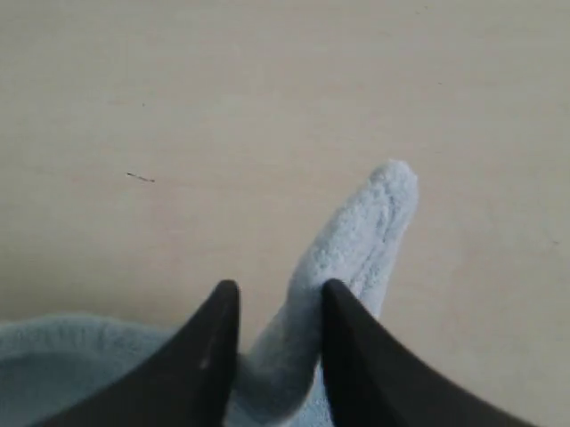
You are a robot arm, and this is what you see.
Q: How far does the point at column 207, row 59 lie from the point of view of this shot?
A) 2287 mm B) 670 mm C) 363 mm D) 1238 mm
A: C
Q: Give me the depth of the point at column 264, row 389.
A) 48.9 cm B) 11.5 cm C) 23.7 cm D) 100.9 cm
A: B
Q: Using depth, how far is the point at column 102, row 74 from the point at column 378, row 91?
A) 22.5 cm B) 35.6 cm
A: A
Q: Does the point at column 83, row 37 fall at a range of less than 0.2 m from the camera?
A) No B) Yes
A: A
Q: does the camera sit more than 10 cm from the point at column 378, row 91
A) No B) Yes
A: B
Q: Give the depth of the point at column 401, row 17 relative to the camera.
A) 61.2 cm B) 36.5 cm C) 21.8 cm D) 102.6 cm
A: B
